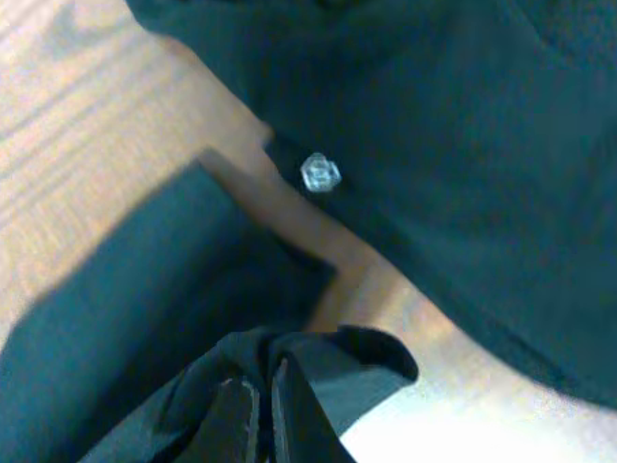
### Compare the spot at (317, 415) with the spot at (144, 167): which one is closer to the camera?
spot at (317, 415)

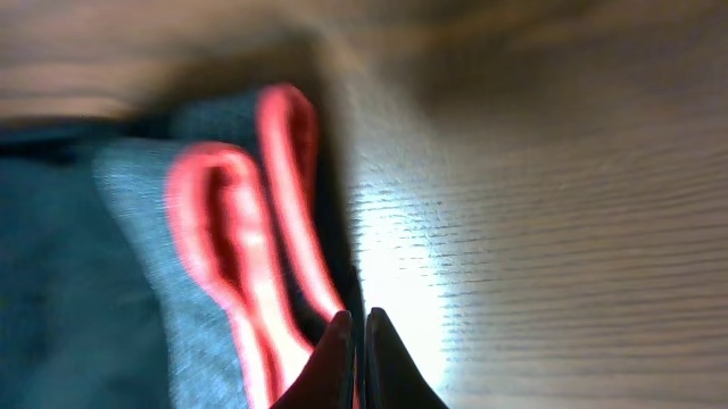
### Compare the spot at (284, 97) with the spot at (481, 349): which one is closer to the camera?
spot at (284, 97)

